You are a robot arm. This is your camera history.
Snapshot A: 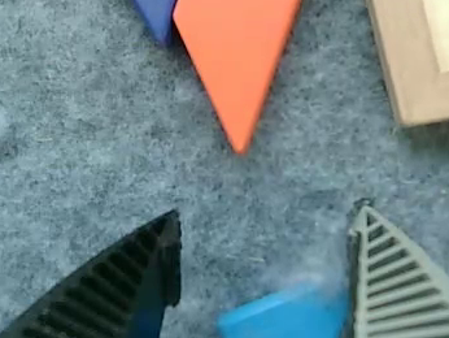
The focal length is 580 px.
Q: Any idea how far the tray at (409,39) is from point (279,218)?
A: 1.8in
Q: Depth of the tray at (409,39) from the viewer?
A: 4.8in
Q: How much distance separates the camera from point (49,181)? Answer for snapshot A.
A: 5.4in
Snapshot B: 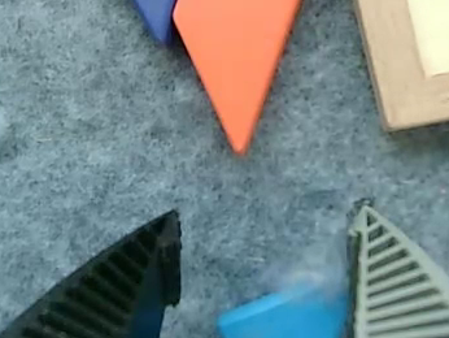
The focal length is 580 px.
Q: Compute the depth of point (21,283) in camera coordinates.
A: 5.4in
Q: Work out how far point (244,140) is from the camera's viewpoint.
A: 4.8in
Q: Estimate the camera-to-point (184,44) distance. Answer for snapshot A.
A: 5.3in
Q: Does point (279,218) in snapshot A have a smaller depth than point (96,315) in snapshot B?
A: no
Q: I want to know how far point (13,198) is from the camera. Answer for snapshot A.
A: 5.4in
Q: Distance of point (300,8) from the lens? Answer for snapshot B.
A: 5.2in
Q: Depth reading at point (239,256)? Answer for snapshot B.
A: 5.2in
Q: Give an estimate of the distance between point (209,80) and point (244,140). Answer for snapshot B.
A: 0.6in
